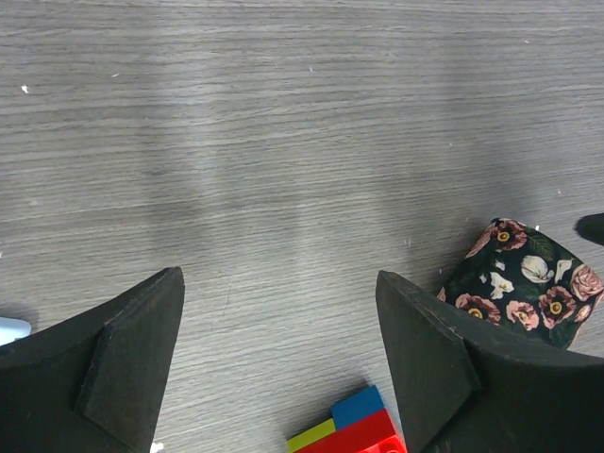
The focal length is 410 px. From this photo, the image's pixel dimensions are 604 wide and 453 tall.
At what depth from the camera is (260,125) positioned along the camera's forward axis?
203 mm

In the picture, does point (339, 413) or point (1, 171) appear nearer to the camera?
point (1, 171)

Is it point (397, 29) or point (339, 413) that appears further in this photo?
point (339, 413)

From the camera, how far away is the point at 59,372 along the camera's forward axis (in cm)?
6.7

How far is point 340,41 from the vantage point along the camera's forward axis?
0.208 m

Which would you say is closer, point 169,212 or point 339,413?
point 169,212

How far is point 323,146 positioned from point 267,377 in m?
0.134

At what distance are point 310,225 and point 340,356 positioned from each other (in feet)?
0.279

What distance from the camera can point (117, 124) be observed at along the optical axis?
17.9 cm

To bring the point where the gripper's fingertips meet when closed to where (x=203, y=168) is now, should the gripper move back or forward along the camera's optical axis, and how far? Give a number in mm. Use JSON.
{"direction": "forward", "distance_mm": 48}

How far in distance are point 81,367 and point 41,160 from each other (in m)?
0.133

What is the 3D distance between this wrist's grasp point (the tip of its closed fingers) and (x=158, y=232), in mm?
78

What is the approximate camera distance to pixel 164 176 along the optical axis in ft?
0.627

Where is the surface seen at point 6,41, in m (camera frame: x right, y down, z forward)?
(-0.120, -0.075, 0.159)

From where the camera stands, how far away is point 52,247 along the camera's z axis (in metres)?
0.180

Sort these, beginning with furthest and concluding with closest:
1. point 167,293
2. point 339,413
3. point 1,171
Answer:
point 339,413 > point 1,171 > point 167,293

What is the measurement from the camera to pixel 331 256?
232mm

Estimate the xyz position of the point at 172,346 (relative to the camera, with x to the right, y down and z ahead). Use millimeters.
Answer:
(-44, 41, 135)

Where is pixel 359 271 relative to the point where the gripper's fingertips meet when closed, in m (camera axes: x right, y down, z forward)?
(0.043, 0.008, 0.091)

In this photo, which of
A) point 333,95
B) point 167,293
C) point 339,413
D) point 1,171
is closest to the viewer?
point 167,293

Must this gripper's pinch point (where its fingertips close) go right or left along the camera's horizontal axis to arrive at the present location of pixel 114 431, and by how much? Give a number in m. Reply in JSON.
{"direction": "left", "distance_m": 0.032}

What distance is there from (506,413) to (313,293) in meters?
0.170

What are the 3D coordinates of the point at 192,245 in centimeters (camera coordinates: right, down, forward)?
(-5.5, 1.0, 20.2)

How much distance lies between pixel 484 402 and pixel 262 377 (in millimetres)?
178

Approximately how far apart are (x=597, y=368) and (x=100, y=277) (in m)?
0.193

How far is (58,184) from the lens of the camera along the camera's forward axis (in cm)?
17.6

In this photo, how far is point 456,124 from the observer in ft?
0.799
